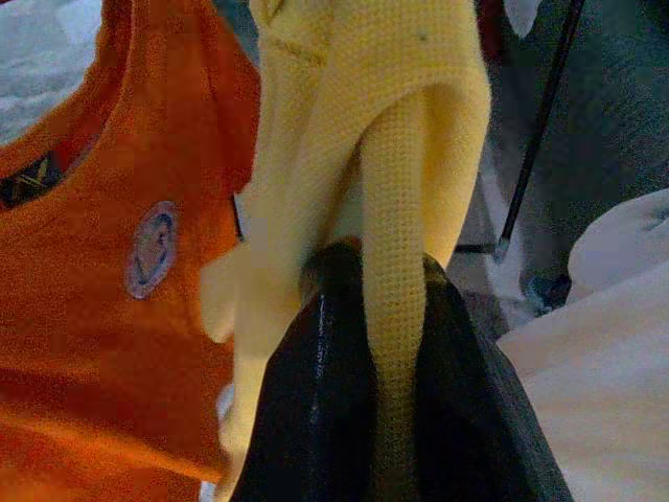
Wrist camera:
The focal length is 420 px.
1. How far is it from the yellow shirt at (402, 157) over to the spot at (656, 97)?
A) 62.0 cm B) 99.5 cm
A)
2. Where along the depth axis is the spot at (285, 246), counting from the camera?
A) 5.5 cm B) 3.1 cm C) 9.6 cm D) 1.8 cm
C)
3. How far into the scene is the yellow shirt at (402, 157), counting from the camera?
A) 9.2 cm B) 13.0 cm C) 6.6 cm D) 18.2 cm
C)
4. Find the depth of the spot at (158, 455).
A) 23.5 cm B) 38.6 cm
A)
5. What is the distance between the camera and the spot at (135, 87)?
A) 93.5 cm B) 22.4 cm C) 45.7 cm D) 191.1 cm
B)
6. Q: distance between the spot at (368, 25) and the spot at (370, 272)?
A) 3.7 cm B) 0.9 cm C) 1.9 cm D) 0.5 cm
A)
